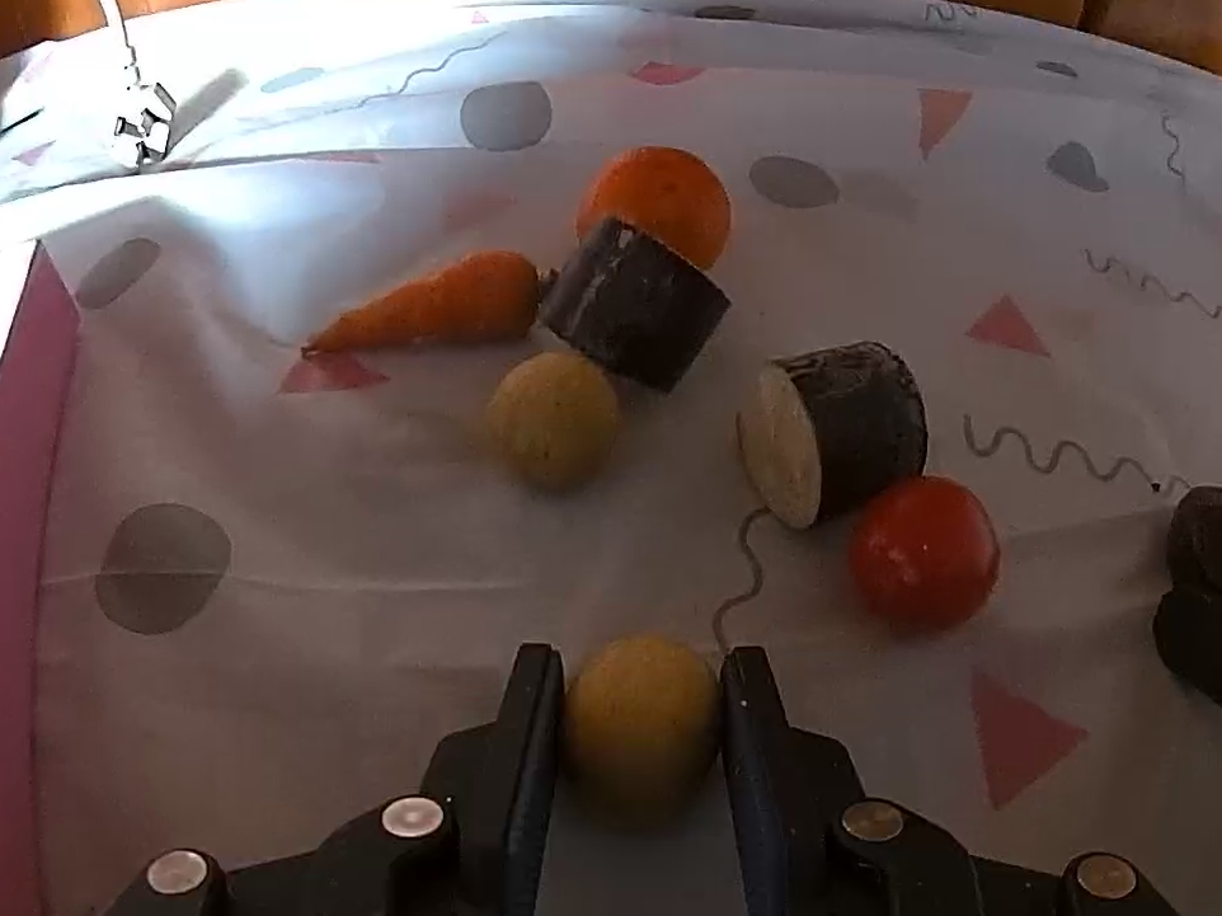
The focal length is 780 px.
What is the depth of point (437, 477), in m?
0.155
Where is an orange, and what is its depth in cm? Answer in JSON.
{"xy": [659, 202], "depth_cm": 18.3}
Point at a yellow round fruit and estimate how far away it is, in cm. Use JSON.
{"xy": [640, 729], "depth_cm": 10.4}
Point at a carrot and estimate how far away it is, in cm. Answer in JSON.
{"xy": [435, 319], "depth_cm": 17.7}
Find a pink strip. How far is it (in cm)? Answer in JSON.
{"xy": [3, 596], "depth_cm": 10.8}
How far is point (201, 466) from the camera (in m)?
0.151
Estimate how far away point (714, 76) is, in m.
0.247
